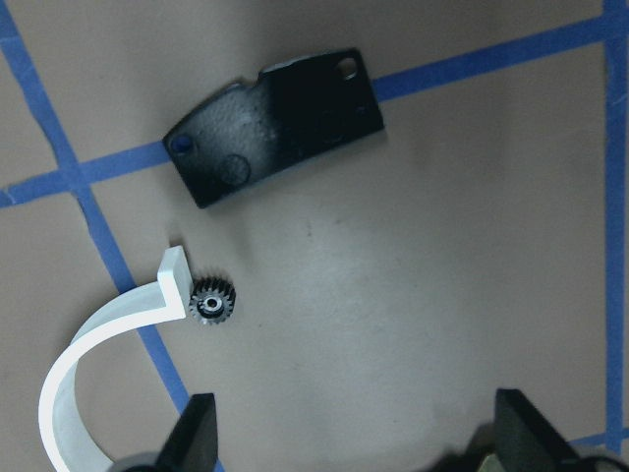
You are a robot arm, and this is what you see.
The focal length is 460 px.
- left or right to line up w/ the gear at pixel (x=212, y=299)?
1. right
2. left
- 2
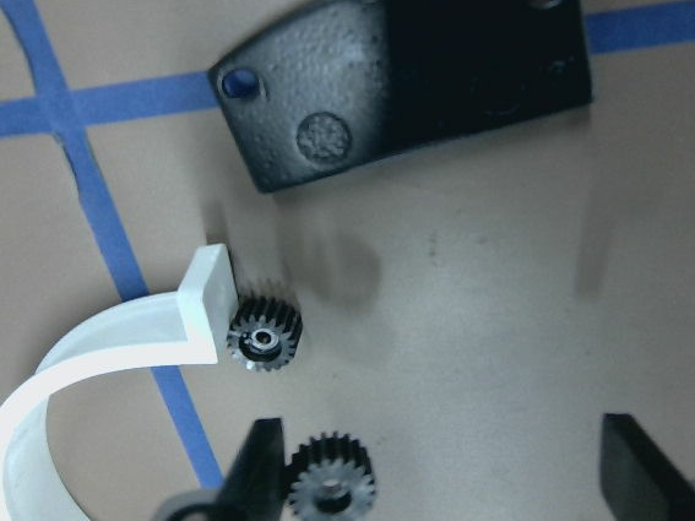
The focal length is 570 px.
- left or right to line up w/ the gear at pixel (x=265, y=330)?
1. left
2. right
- 1
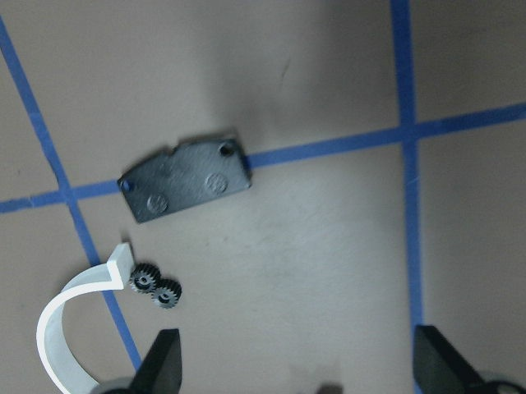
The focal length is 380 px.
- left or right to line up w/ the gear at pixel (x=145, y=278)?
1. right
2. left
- 2
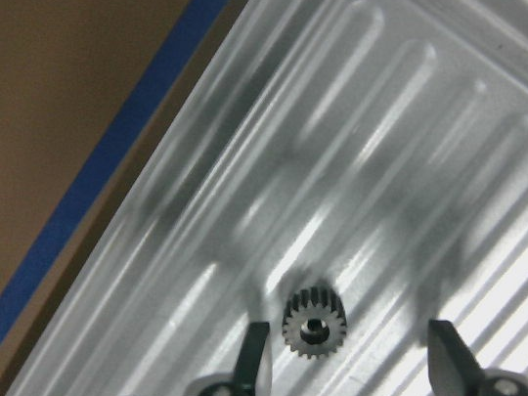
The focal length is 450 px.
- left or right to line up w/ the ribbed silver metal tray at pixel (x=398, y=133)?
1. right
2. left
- 1
